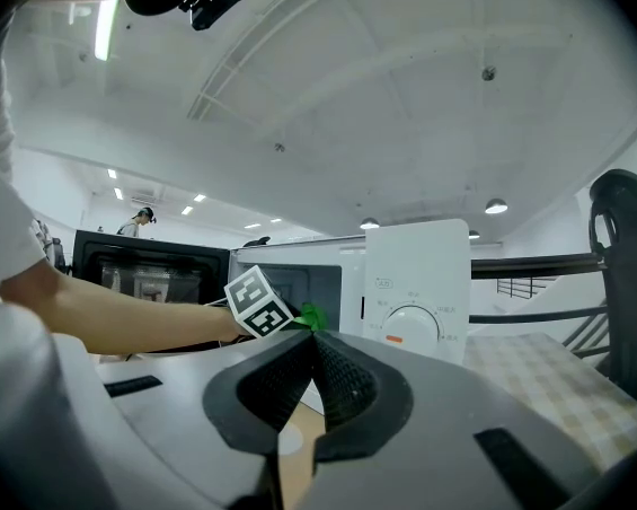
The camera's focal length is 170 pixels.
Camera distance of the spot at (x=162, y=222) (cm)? 560.0 centimetres
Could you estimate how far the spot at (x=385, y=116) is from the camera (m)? 2.467 metres
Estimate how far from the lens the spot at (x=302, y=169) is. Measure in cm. 411.1 centimetres
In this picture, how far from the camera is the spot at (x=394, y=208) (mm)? 5629 millimetres
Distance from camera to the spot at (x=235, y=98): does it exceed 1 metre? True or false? True
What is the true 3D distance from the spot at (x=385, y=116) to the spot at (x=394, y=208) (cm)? 358.2 centimetres
